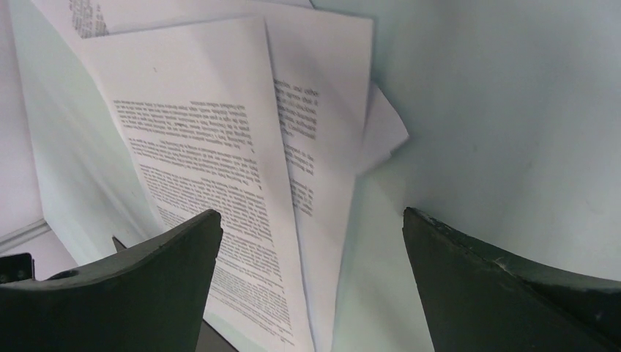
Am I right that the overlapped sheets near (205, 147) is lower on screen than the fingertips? No.
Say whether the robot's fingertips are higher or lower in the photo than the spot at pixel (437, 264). The robot's fingertips are higher in the photo.
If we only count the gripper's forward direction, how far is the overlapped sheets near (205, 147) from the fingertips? About 8.3 cm, forward only.
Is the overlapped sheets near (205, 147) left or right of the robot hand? I'd say left.
